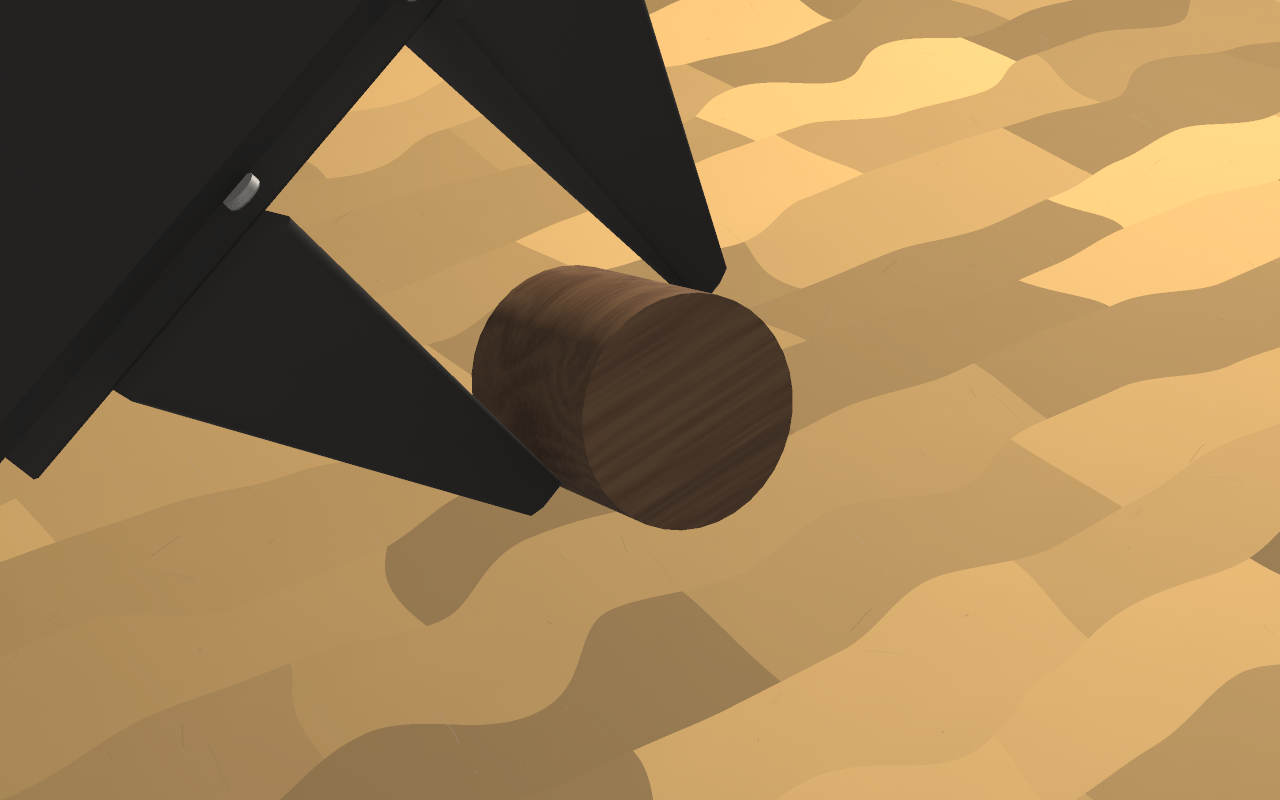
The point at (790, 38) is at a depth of 1.28 m.
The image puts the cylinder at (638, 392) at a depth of 0.28 m.
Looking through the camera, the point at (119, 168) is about 0.24 m away.
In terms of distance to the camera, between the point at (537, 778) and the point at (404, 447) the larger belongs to the point at (537, 778).
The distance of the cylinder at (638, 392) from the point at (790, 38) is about 1.03 m.
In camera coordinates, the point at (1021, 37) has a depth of 1.29 m.
